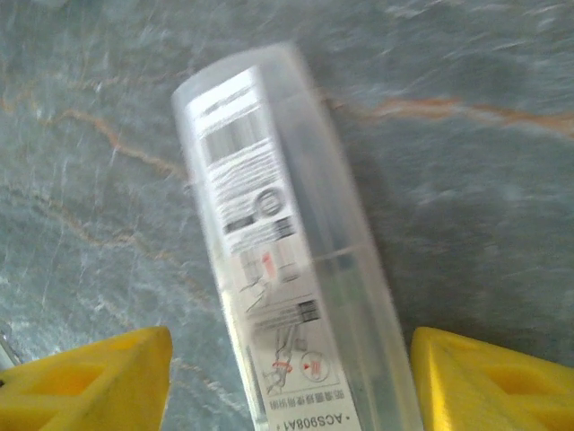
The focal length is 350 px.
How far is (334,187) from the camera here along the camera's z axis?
10.6cm

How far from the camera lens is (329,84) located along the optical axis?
0.364ft

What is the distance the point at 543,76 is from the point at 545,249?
0.044 m

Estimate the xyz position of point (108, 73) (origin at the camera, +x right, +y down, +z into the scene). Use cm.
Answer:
(-7.9, -6.0, 15.0)

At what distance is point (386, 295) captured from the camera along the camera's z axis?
0.325 ft

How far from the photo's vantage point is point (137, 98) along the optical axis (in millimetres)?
143

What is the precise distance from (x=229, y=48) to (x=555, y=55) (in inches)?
3.92

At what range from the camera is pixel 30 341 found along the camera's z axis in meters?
0.155

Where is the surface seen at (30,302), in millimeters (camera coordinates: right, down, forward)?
(-118, 41, 158)

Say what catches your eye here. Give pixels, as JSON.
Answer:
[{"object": "clear labelled case", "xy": [278, 251]}]

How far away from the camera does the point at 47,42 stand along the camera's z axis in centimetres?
16.8

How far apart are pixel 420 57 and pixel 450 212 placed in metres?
0.046

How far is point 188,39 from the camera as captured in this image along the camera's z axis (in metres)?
0.135

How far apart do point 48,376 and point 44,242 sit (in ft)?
0.365

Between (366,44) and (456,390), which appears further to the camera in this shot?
(366,44)

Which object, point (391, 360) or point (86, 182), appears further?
point (86, 182)

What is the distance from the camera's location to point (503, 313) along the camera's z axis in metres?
0.088

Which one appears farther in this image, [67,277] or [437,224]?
[67,277]
